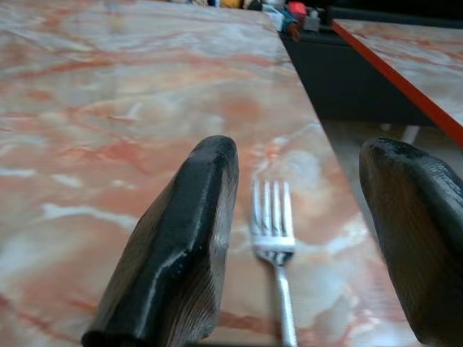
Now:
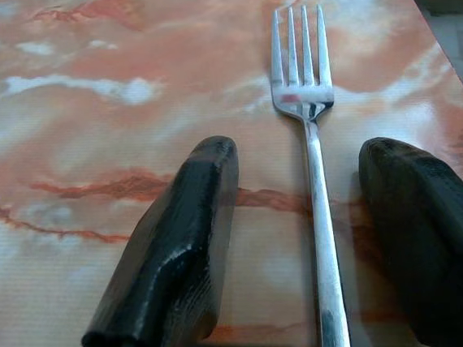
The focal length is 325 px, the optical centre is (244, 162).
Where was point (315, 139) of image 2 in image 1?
[282, 277]
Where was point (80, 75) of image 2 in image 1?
[105, 209]
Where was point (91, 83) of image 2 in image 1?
[114, 217]
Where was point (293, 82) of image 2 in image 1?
[267, 232]
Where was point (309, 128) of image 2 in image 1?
[278, 270]
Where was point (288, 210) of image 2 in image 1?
[264, 333]
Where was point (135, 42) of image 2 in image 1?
[148, 186]
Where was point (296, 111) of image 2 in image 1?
[268, 256]
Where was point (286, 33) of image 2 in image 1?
[261, 193]
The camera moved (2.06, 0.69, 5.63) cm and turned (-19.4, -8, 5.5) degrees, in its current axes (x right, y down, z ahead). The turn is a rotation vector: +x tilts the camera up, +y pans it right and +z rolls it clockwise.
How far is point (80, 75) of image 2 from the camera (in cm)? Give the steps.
In image 1: (105, 209)
Lens distortion: small
Without the rotation = (105, 209) rotated by (19.4, 8, -5.5) degrees = (156, 109)
Shift in x = 156 − 80 = 76 px
Pixels from centre = 156 − 244 = -88 px
Depth = (focal length × move right − pixels from centre × move ahead) / shift = (325 × 2.06 − (-88) × 5.63) / 76 = (669.5 − (-495.44)) / 76 = 1164.94 / 76 = 15.3 cm
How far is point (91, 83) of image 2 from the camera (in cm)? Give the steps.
In image 1: (114, 217)
Lens distortion: small
Without the rotation = (114, 217) rotated by (19.4, 8, -5.5) degrees = (165, 115)
Shift in x = 165 − 91 = 74 px
Pixels from centre = 165 − 244 = -79 px
Depth = (focal length × move right − pixels from centre × move ahead) / shift = (325 × 2.06 − (-79) × 5.63) / 74 = (669.5 − (-444.77)) / 74 = 1114.27 / 74 = 15.1 cm
